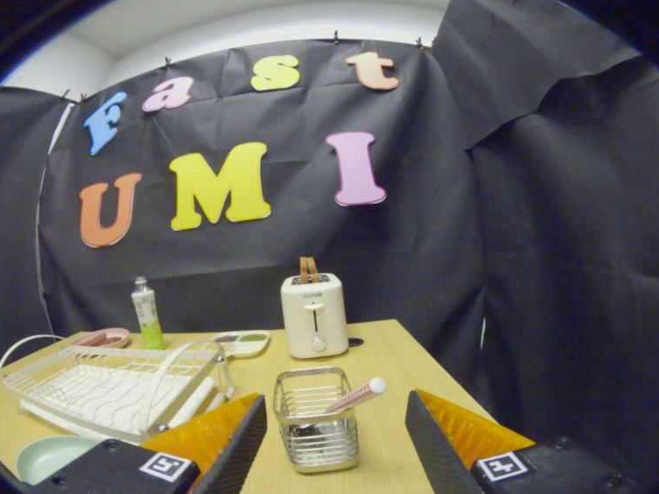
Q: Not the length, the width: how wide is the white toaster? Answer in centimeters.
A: About 11.4 cm, judging by the image.
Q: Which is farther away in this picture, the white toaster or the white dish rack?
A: The white toaster, it's more distant.
